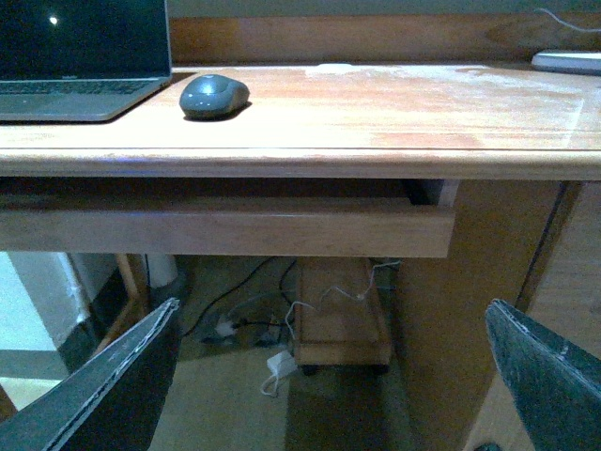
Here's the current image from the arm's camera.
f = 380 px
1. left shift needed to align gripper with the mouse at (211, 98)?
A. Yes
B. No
A
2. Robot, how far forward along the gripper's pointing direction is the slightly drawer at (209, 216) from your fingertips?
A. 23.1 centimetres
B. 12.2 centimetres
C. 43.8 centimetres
A
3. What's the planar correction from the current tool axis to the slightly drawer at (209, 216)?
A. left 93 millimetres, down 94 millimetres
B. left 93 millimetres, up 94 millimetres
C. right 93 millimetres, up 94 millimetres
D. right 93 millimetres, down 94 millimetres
A
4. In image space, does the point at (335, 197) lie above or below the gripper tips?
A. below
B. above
B
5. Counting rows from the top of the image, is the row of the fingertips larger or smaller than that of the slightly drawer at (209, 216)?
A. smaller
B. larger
B
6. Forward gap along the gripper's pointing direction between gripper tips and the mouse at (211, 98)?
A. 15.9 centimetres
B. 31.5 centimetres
B
